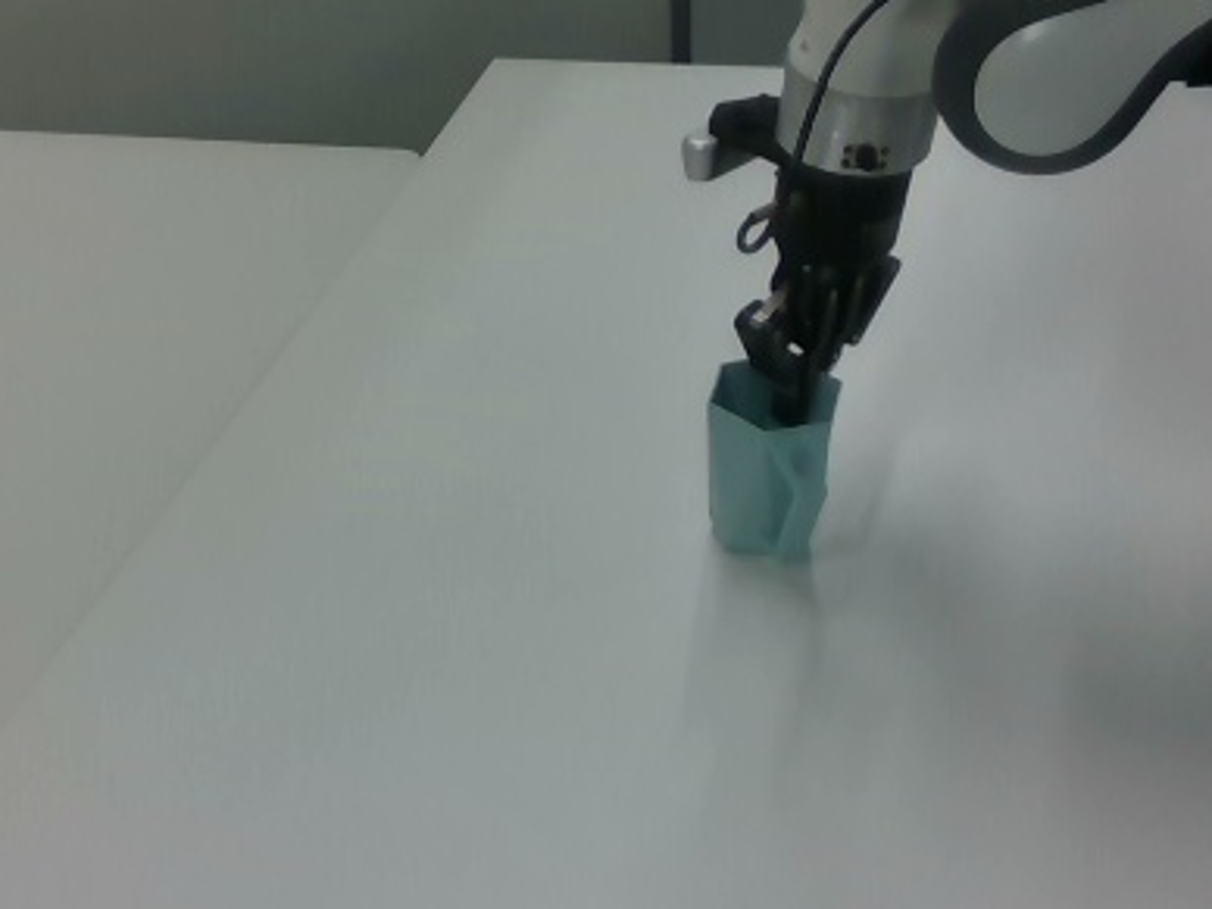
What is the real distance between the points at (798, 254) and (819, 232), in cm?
2.0
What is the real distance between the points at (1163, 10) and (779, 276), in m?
0.283
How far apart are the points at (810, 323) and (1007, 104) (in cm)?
24.2
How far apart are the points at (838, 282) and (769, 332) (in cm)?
5.4
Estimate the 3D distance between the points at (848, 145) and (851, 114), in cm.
1.8
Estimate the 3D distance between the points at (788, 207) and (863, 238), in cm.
4.6
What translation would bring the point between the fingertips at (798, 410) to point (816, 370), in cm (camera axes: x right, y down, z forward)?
0.9, -2.4, -1.4
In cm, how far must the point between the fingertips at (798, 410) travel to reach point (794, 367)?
6.1
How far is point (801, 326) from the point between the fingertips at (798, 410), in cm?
7.1
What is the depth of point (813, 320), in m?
1.138
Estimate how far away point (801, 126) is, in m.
1.054
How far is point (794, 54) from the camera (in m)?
1.049
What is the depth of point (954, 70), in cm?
93.0
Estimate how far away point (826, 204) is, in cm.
107.4
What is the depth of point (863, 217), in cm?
107.5
